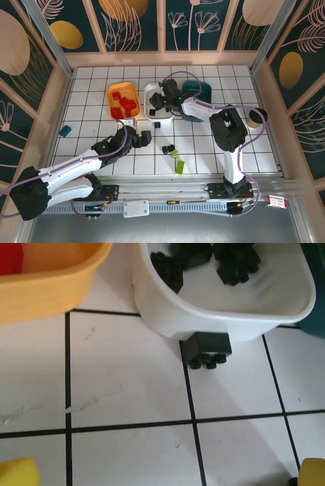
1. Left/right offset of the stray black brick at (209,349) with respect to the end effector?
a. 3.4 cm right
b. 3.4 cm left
a
